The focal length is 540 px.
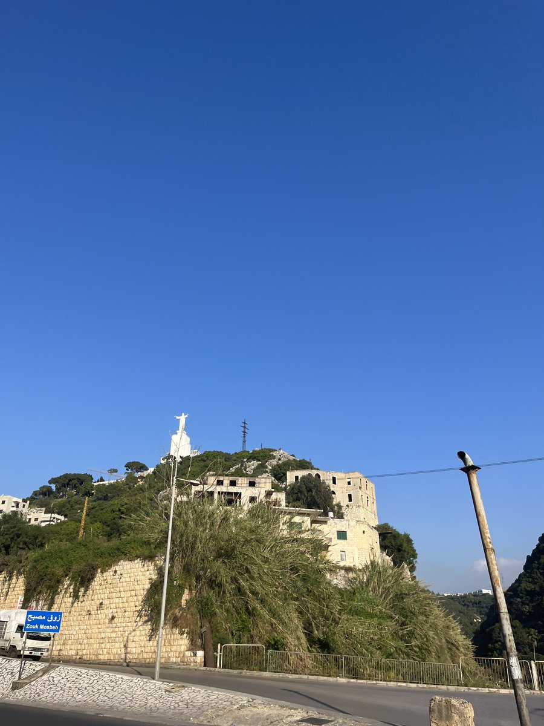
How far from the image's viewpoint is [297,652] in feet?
79.9

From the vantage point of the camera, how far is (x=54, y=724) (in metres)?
11.8

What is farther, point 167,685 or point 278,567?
point 278,567

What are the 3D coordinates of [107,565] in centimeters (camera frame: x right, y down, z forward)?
(-952, 1168, 3105)

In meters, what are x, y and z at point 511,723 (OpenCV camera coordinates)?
(5.94, 8.95, 13.34)

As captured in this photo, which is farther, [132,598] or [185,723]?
[132,598]

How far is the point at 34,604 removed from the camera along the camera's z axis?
32.5 m

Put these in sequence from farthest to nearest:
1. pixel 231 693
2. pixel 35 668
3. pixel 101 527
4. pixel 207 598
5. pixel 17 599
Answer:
pixel 101 527 → pixel 17 599 → pixel 207 598 → pixel 35 668 → pixel 231 693

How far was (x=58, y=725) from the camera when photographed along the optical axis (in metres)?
11.7

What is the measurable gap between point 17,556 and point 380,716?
29581 millimetres

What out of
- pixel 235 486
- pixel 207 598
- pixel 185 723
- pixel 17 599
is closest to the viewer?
pixel 185 723

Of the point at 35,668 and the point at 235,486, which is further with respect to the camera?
the point at 235,486

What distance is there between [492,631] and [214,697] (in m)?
74.6

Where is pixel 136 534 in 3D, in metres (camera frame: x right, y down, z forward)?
(-7.69, 9.75, 30.58)

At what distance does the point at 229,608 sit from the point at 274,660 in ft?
11.5

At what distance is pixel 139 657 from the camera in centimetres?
2725

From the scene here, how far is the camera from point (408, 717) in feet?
43.5

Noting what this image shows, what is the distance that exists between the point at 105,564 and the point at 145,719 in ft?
65.2

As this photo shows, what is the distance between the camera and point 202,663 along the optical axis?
1007 inches

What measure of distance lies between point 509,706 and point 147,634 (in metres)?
17.8

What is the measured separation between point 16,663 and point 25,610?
6.29m

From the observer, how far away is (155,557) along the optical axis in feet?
96.4

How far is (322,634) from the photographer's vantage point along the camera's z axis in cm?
2866
